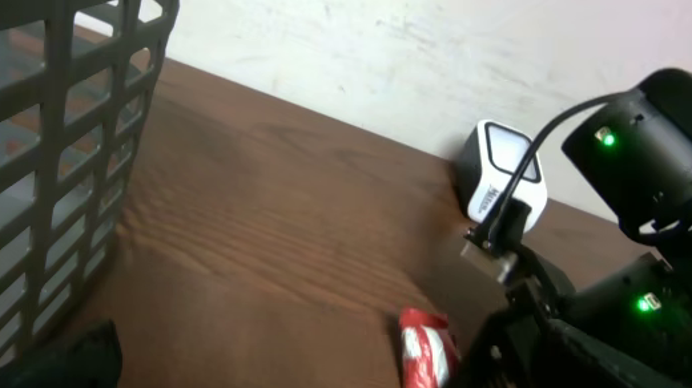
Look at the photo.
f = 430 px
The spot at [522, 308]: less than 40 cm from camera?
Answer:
Yep.
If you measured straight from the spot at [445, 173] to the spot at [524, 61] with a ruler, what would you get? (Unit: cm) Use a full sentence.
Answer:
Measured point to point, the spot at [445, 173] and the spot at [524, 61] are 17.3 cm apart.
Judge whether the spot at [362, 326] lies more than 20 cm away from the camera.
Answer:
Yep.
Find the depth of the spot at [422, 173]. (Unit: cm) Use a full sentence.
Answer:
The spot at [422, 173] has a depth from the camera of 56.9 cm.
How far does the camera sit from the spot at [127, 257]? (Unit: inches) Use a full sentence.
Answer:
The z-distance from the camera to the spot at [127, 257] is 11.4 in.
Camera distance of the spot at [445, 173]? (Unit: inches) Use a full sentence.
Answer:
The depth of the spot at [445, 173] is 23.5 in.
